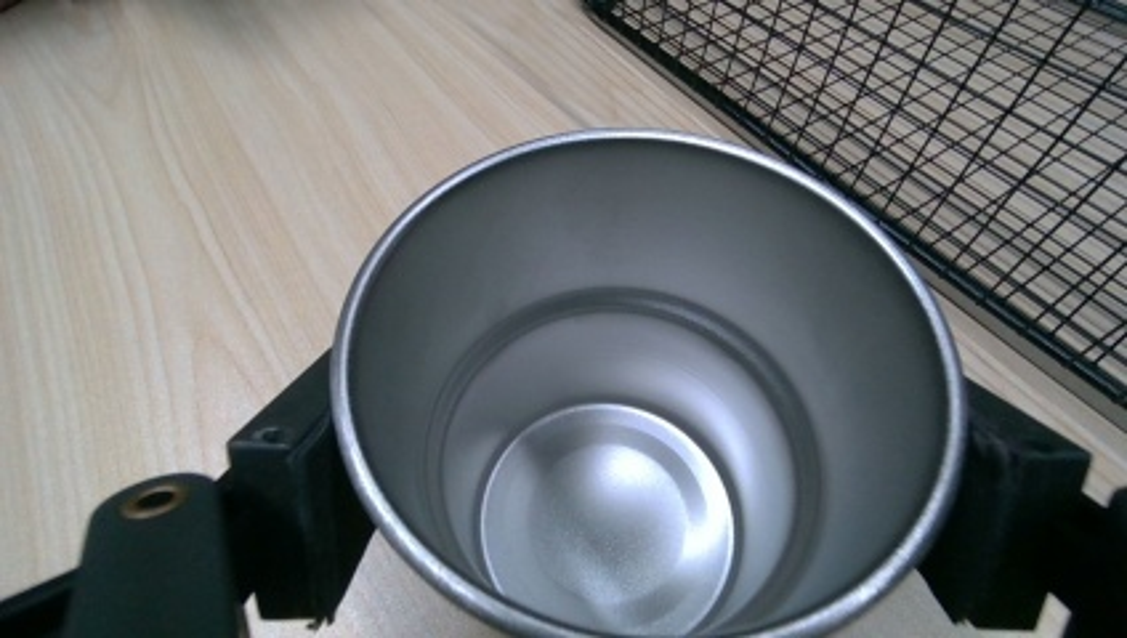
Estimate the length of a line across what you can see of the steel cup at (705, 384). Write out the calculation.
Physical span ≈ 7.3 cm
Opposite edges: (330, 384), (960, 384)
Span in pixels = 960 - 330 = 630 px
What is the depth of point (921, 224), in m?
0.199
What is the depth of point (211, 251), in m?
0.195
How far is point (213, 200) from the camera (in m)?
0.209
